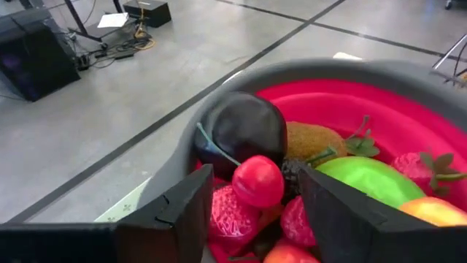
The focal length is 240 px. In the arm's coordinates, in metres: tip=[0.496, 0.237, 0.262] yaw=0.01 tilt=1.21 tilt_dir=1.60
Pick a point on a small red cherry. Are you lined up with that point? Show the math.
Small red cherry: at (257, 179)
Where the gripper would land if lowered straight down: (257, 174)
Offset right in the image ≈ -0.001 m
Offset up in the image ≈ -0.003 m
Image right, in the arm's axes = (cos(yaw), sin(yaw)) = (cos(0.01), sin(0.01)) = (1.000, 0.010)
Image up, in the arm's axes = (-sin(yaw), cos(yaw)) = (-0.010, 1.000)
Move = offset right × image right + offset up × image up = -0.001 × (1.000, 0.010) + (-0.003) × (-0.010, 1.000) = (-0.001, -0.003) m
Target = tip + move = (0.496, 0.237) + (-0.001, -0.003) = (0.495, 0.234) m
Length of the move = √((-0.001)² + (-0.003)²) = 0.003 m
Lined up (within 0.02 m)? 0.003 < 0.02, so yes
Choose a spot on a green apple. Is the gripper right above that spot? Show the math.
Green apple: at (368, 179)
Where the gripper would land if lowered straight down: (257, 174)
Offset right in the image ≈ 0.057 m
Offset up in the image ≈ 0.005 m (measured in the arm's xy plane; from this camera angle, the point appears below the landing spot)
Image right, in the arm's axes = (cos(yaw), sin(yaw)) = (cos(0.01), sin(0.01)) = (1.000, 0.010)
Image up, in the arm's axes = (-sin(yaw), cos(yaw)) = (-0.010, 1.000)
Move = offset right × image right + offset up × image up = 0.057 × (1.000, 0.010) + 0.005 × (-0.010, 1.000) = (0.057, 0.006) m
Target = tip + move = (0.496, 0.237) + (0.057, 0.006) = (0.553, 0.243) m
Length of the move = √(0.057² + 0.006²) = 0.057 m
Lined up (within 0.02 m)? 0.057 ≥ 0.02, so no
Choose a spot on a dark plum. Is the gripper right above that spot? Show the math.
Dark plum: at (244, 127)
Where the gripper would land if lowered straight down: (257, 174)
Offset right in the image ≈ -0.006 m
Offset up in the image ≈ 0.030 m
Image right, in the arm's axes = (cos(yaw), sin(yaw)) = (cos(0.01), sin(0.01)) = (1.000, 0.010)
Image up, in the arm's axes = (-sin(yaw), cos(yaw)) = (-0.010, 1.000)
Move = offset right × image right + offset up × image up = -0.006 × (1.000, 0.010) + 0.030 × (-0.010, 1.000) = (-0.006, 0.030) m
Target = tip + move = (0.496, 0.237) + (-0.006, 0.030) = (0.490, 0.267) m
Length of the move = √((-0.006)² + 0.030²) = 0.031 m
Lined up (within 0.02 m)? 0.031 ≥ 0.02, so no
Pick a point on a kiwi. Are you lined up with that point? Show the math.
Kiwi: at (314, 141)
Where the gripper would land if lowered straight down: (257, 174)
Offset right in the image ≈ 0.044 m
Offset up in the image ≈ 0.051 m
Image right, in the arm's axes = (cos(yaw), sin(yaw)) = (cos(0.01), sin(0.01)) = (1.000, 0.010)
Image up, in the arm's axes = (-sin(yaw), cos(yaw)) = (-0.010, 1.000)
Move = offset right × image right + offset up × image up = 0.044 × (1.000, 0.010) + 0.051 × (-0.010, 1.000) = (0.043, 0.051) m
Target = tip + move = (0.496, 0.237) + (0.043, 0.051) = (0.539, 0.288) m
Length of the move = √(0.043² + 0.051²) = 0.067 m
Lined up (within 0.02 m)? 0.067 ≥ 0.02, so no
